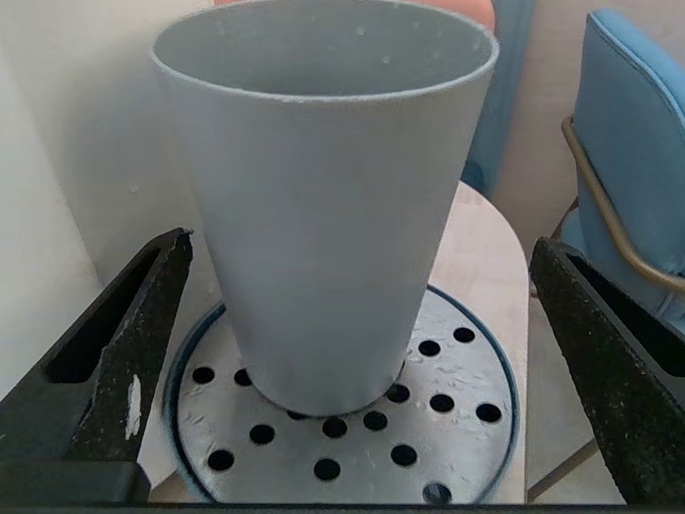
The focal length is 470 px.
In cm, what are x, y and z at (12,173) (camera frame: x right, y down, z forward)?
(-7.2, -1.8, 9.7)

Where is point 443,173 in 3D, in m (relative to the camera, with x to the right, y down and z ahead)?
(0.022, -0.019, 0.105)

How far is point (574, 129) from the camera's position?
2.707 feet

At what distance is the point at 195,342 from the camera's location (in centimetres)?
18.4

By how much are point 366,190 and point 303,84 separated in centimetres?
6.8

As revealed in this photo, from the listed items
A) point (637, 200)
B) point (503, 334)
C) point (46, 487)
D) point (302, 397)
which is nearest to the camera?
point (46, 487)

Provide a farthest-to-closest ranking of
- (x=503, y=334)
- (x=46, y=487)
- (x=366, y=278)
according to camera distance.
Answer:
(x=503, y=334)
(x=366, y=278)
(x=46, y=487)

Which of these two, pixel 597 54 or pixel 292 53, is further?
pixel 597 54

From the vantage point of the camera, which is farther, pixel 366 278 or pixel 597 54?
pixel 597 54

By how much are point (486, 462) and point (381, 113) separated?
11.7cm

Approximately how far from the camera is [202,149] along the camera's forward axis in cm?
9.9

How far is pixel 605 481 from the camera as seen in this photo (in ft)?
3.039

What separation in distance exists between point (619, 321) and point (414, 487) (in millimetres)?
81

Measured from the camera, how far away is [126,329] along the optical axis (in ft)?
0.290

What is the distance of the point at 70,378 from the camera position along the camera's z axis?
8.5 cm

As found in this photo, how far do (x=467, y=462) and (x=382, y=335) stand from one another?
50mm

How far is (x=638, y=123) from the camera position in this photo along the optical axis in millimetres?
565

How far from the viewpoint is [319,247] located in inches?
4.21

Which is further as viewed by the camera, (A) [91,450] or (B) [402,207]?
(B) [402,207]

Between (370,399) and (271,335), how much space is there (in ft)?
0.154

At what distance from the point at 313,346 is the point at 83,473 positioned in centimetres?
7.8

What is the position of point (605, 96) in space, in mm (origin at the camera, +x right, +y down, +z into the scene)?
(361, -221, 656)

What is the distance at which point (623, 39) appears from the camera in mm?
583
